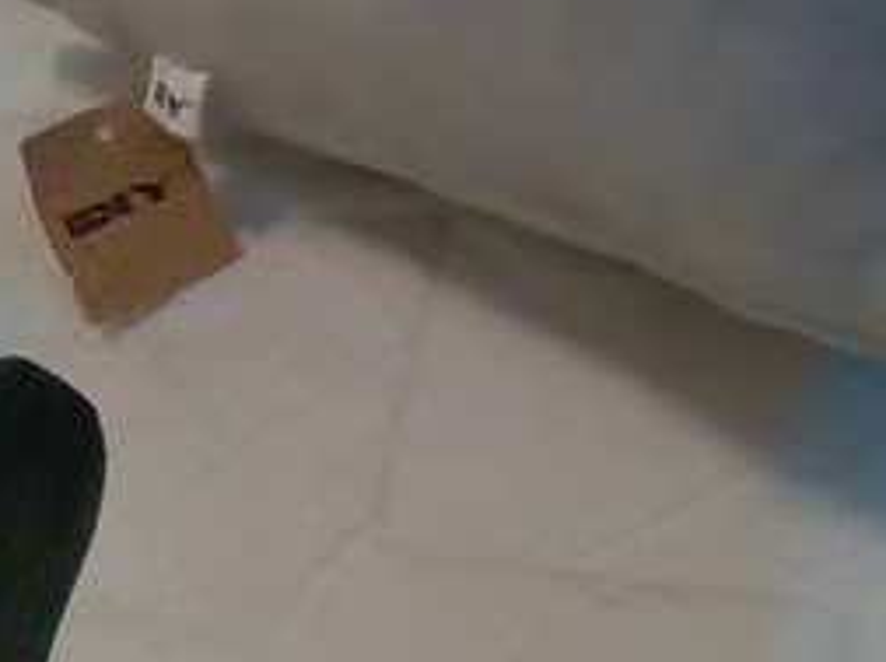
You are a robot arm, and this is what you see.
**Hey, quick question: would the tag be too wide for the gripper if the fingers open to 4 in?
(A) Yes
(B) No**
(B)

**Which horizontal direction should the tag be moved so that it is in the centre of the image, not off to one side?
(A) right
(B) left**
(A)

